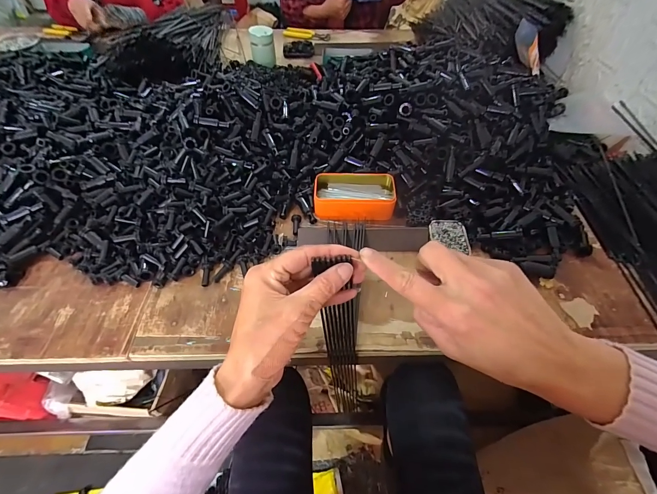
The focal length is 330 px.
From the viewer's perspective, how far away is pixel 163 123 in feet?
2.04

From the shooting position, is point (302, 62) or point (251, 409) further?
point (302, 62)

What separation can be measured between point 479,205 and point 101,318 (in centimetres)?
62.6

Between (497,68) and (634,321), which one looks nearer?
(634,321)

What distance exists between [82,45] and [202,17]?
36.3 cm

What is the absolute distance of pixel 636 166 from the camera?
579 millimetres

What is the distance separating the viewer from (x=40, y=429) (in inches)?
35.82

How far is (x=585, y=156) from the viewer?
64.8 centimetres

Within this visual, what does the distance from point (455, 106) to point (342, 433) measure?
0.94 m

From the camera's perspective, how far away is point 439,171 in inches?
24.40

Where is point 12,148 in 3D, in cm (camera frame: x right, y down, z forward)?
(-59.8, -18.6, 61.4)

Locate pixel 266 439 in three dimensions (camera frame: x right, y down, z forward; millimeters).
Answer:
(-85, 260, 440)

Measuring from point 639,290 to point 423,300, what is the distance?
1.532 feet

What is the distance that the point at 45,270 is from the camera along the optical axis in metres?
0.52

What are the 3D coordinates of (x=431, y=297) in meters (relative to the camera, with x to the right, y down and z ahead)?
(0.075, 0.036, 0.235)

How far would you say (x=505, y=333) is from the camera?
22.0 centimetres

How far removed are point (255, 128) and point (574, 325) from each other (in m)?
0.63

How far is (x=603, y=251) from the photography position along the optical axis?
20.67 inches

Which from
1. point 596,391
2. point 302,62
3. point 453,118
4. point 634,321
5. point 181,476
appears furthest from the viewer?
point 302,62

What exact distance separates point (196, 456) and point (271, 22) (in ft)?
7.28

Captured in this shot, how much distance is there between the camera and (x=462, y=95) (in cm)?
64.3

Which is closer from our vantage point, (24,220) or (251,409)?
(251,409)

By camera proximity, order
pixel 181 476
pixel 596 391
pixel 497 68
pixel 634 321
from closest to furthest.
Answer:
pixel 596 391 → pixel 181 476 → pixel 634 321 → pixel 497 68
